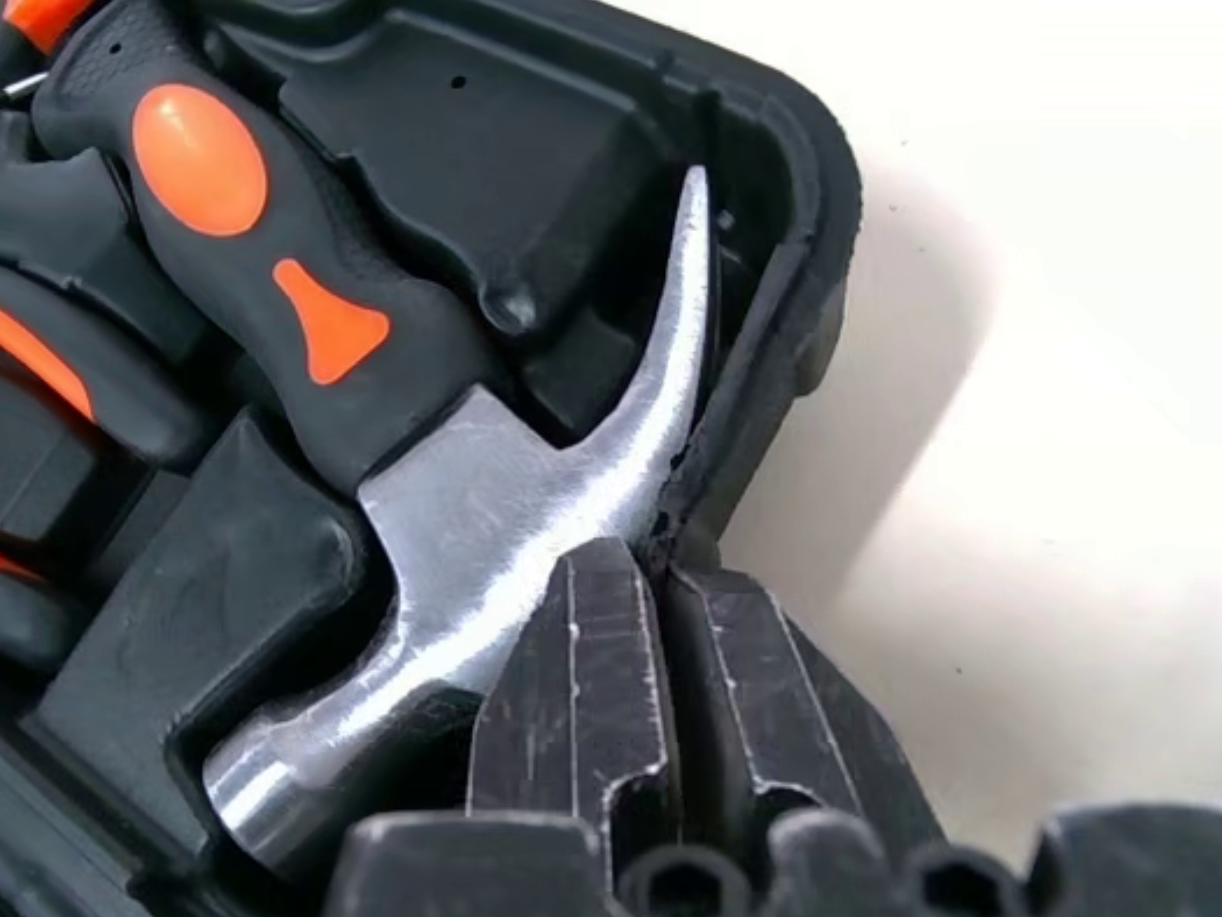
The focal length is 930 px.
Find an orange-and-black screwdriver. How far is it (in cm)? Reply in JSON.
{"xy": [389, 371], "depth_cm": 10.3}
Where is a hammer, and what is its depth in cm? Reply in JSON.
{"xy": [478, 510], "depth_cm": 9.7}
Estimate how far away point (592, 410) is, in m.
0.104
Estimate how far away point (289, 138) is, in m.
0.122
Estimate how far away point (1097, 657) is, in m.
0.109
